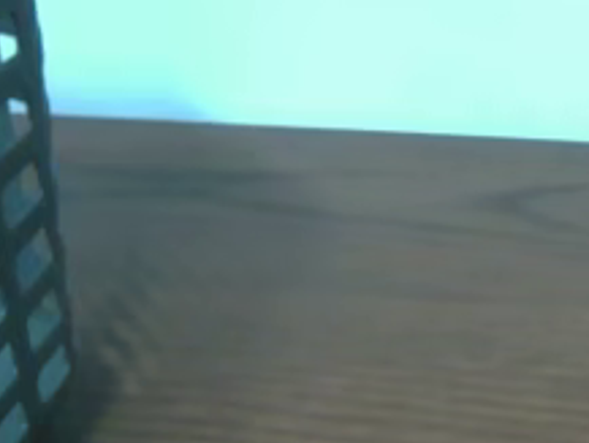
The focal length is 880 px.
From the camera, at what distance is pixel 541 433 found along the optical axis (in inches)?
13.42

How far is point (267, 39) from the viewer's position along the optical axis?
24.54 inches

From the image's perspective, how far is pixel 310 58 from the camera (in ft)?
2.04

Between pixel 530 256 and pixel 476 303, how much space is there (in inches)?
2.11

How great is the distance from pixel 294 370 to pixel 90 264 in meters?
0.15

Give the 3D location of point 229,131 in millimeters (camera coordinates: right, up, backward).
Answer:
(-40, 60, -641)

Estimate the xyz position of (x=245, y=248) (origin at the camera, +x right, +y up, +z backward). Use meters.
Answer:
(-0.024, -0.015, -0.495)

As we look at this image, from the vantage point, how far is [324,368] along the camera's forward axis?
1.296 feet

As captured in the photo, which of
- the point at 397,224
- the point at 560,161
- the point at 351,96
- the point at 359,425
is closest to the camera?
the point at 359,425

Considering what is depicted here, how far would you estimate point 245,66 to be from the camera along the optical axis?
2.087 ft

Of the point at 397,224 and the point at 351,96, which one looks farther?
the point at 351,96

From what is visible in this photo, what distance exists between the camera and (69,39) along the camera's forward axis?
0.66m

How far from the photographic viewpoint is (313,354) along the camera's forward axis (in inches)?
15.91

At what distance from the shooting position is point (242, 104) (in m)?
0.65

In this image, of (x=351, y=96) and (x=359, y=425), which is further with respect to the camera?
(x=351, y=96)

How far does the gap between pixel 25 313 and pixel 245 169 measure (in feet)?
0.98

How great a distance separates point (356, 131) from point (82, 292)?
9.33 inches

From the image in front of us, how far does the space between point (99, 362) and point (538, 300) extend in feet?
0.67

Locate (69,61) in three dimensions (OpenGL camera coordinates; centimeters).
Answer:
(-14.7, 10.8, -66.7)

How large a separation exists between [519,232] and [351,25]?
197 mm

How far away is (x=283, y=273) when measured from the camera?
469 mm

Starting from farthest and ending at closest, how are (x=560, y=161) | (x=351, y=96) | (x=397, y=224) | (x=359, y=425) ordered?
(x=351, y=96) > (x=560, y=161) > (x=397, y=224) > (x=359, y=425)
